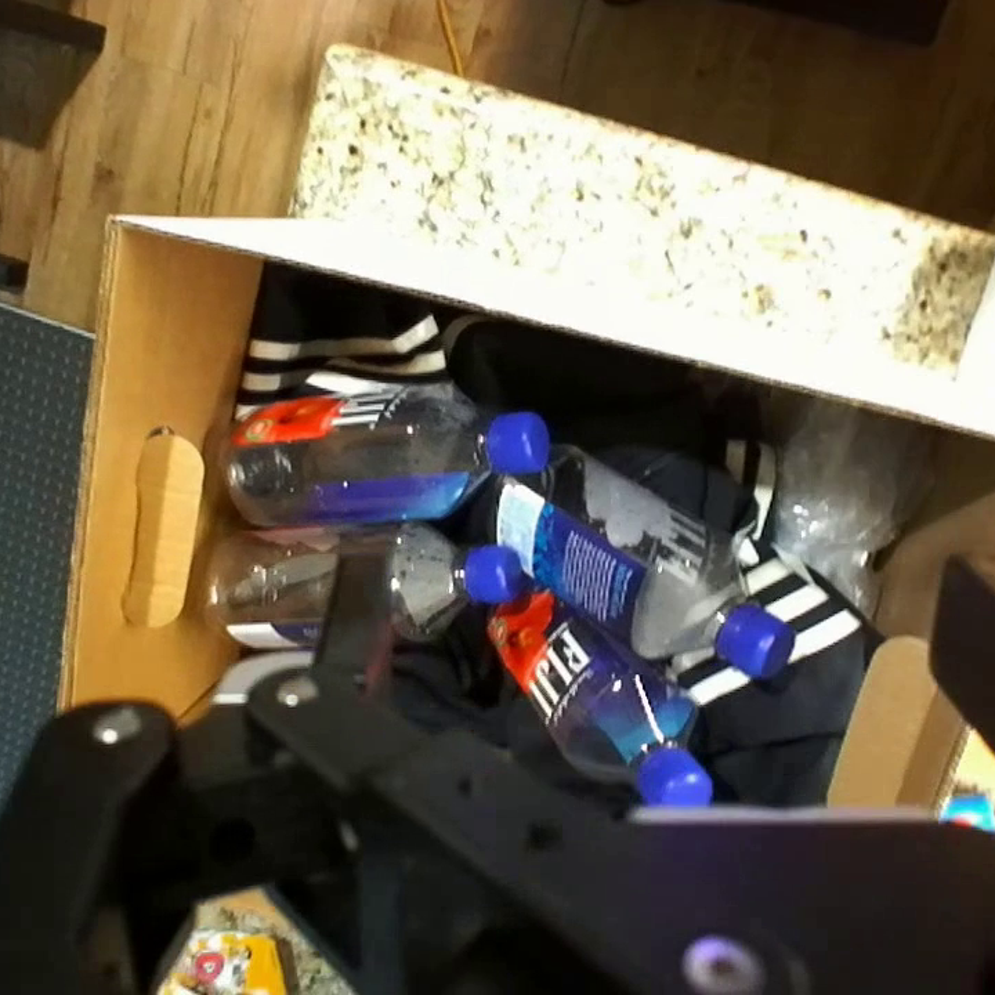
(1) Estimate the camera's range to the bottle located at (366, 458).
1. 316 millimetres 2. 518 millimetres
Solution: 2. 518 millimetres
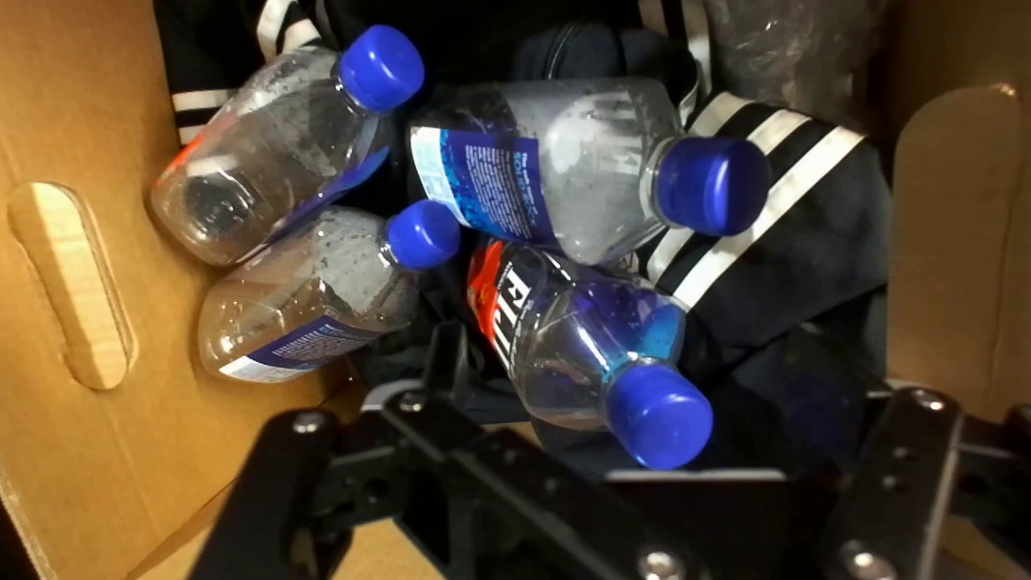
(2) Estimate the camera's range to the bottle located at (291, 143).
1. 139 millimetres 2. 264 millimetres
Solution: 2. 264 millimetres
